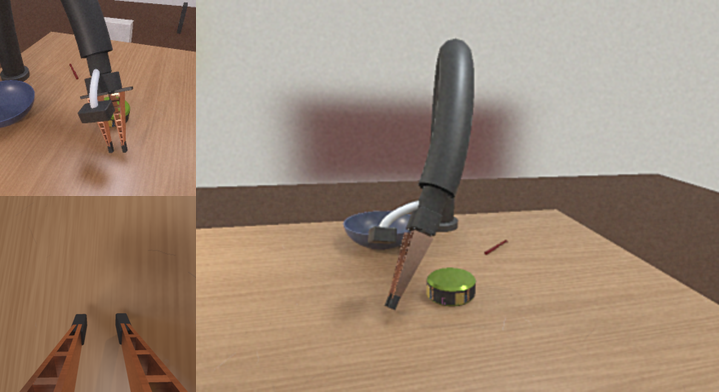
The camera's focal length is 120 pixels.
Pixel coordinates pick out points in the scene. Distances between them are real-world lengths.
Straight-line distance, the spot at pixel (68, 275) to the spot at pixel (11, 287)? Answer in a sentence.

That's roughly 9.5 centimetres.

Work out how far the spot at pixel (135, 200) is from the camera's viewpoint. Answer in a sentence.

The camera is 11.7 centimetres from the spot at pixel (135, 200).

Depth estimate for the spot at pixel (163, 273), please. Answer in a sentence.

It's 9.7 centimetres away.

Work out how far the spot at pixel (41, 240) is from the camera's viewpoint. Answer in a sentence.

The camera is 16.5 centimetres from the spot at pixel (41, 240).

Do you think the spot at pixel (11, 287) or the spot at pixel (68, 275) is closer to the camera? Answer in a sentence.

The spot at pixel (68, 275) is the nearer one.

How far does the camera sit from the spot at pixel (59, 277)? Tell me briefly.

Roughly 14.3 centimetres from the viewpoint.

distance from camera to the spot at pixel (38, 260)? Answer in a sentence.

The camera is 16.2 centimetres from the spot at pixel (38, 260).

